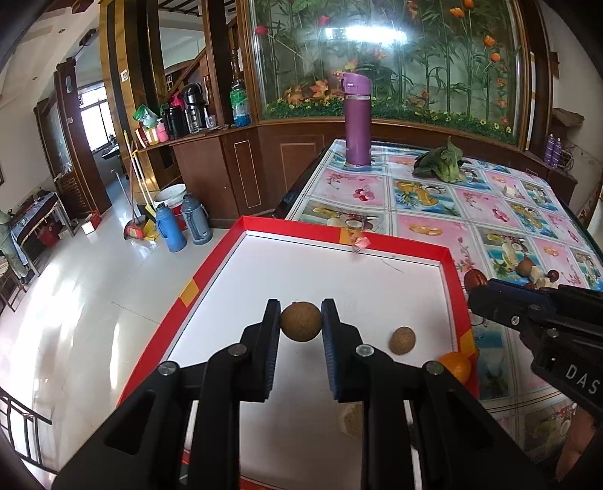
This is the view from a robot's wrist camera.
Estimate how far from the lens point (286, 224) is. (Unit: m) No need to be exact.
0.28 m
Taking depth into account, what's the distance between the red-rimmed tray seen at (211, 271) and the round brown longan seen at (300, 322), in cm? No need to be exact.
16 cm
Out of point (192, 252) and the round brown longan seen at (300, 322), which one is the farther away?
point (192, 252)
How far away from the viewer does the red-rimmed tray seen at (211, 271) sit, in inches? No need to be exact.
9 in
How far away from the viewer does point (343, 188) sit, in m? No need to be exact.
0.42 m
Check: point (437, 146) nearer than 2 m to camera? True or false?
true
